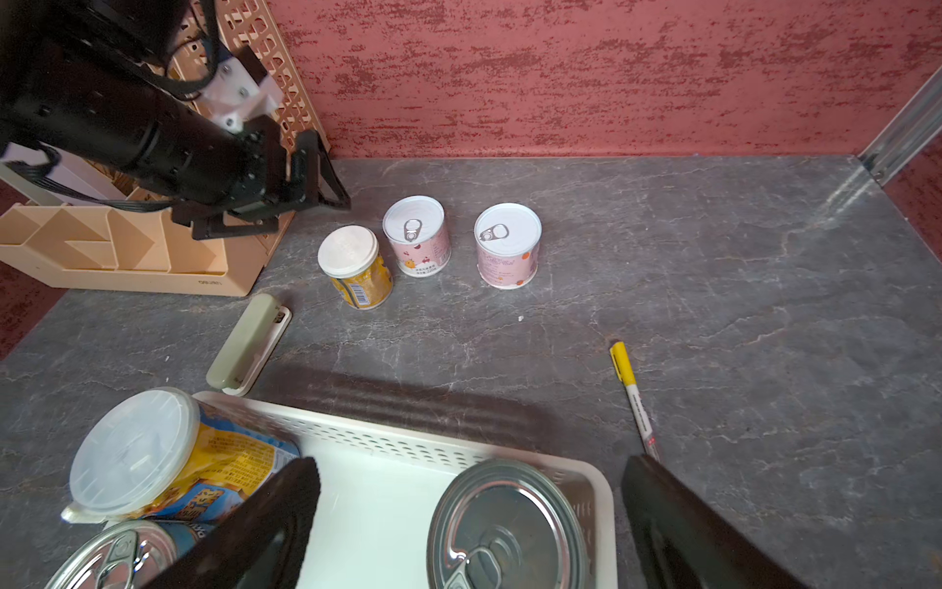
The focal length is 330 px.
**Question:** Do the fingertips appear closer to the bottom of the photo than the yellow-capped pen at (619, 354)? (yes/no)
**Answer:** yes

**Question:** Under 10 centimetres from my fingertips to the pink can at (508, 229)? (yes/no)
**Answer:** no

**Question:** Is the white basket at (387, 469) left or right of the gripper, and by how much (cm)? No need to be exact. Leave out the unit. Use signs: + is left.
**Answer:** +7

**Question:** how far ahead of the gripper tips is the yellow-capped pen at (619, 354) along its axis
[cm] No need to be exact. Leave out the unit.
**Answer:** 21

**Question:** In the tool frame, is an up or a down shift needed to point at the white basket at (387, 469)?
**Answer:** down

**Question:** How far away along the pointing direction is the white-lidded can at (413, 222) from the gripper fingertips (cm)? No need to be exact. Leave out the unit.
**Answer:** 33

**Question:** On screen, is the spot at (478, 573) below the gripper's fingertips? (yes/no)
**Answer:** yes

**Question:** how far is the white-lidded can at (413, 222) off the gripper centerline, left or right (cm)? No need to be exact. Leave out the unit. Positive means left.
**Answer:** +7

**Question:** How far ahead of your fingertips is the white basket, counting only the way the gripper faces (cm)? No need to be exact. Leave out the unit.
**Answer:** 14

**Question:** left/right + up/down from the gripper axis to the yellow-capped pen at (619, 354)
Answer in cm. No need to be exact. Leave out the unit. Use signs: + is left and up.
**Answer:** [-15, -12]

